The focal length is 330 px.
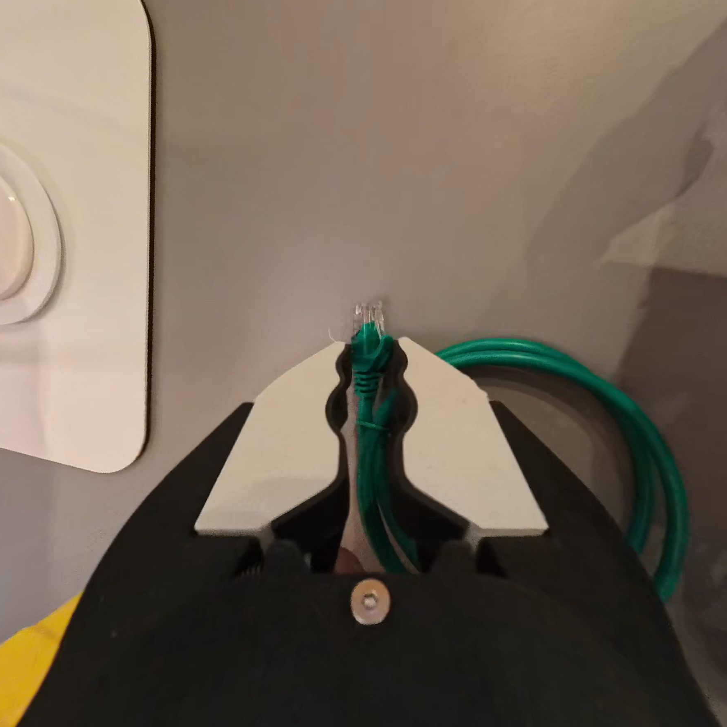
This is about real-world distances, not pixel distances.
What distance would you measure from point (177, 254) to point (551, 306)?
164 millimetres

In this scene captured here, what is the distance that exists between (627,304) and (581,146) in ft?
0.20

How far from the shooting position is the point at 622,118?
0.12 metres

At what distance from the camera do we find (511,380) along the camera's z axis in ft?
0.45

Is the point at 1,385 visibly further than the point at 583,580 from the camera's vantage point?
Yes

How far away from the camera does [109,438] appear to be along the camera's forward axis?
17.6cm

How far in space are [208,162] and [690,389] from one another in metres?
0.22

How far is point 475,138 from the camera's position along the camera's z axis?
12.6 cm

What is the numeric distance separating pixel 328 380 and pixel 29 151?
18.1cm

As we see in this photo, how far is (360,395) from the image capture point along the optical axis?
140mm

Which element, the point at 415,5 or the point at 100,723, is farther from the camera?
the point at 415,5

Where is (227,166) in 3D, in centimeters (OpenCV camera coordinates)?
(-5.8, -8.3, 14.5)

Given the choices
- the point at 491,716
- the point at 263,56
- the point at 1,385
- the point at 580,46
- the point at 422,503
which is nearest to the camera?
the point at 491,716

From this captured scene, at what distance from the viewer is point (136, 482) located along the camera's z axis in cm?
18.2

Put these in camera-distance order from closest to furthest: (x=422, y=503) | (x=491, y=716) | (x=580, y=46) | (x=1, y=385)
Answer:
(x=491, y=716) → (x=422, y=503) → (x=580, y=46) → (x=1, y=385)

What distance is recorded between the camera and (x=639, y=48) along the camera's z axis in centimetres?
11.2

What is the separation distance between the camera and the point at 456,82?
0.407 ft

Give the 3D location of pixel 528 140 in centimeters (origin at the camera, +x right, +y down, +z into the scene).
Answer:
(6.1, -8.2, 12.2)

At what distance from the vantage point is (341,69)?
13.1 centimetres

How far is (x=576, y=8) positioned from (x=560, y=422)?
0.485 feet

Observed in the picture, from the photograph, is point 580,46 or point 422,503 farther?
point 580,46

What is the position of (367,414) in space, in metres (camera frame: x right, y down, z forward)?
(0.002, 0.022, 0.142)

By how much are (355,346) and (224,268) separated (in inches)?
2.83
